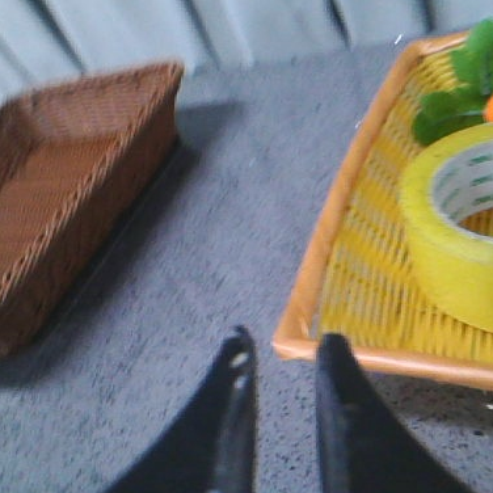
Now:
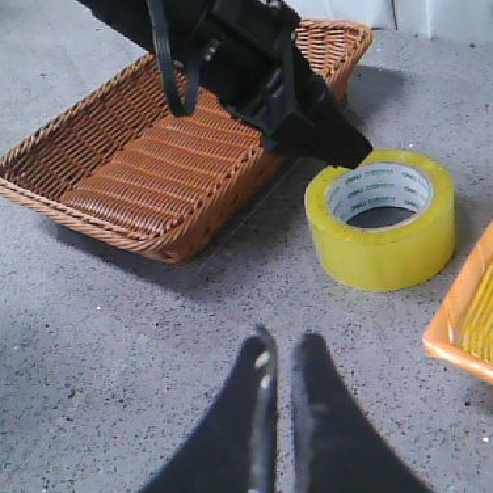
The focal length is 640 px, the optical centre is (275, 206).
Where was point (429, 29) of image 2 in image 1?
[250, 57]
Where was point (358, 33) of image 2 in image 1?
[167, 70]
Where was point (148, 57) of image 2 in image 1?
out of view
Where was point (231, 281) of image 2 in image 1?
[76, 357]
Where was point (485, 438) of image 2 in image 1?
hidden
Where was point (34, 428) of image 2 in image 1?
out of view
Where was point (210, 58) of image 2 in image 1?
moved
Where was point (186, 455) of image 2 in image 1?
on the gripper
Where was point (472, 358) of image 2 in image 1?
hidden
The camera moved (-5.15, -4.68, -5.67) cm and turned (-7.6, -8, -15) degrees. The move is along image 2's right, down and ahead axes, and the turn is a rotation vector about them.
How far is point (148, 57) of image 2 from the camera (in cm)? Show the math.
Match in image 1: out of view, so can't triangulate
Estimated depth ≈ 70.9 cm
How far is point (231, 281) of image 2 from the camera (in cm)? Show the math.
Match in image 1: (76, 357)
Lens distortion: small
With the camera's turn undone = (76, 357) rotated by (7.6, 8, 15) degrees = (153, 225)
Disparity in x = 153 − 231 = -78 px
Pixels from centre = 153 − 275 = -122 px
Depth = (focal length × move right − pixels from centre × move ahead) ÷ disparity = (640 × (-5.15) − (-122) × (-5.67)) ÷ (-78) = (-3296 − 691.74) ÷ (-78) = -3987.74 ÷ (-78) = 51.1 cm
